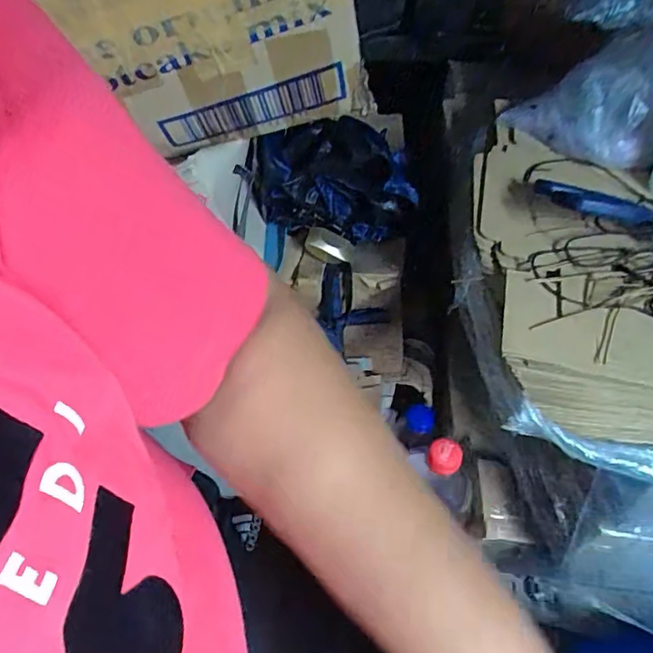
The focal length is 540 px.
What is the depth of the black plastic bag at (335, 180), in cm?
56.2
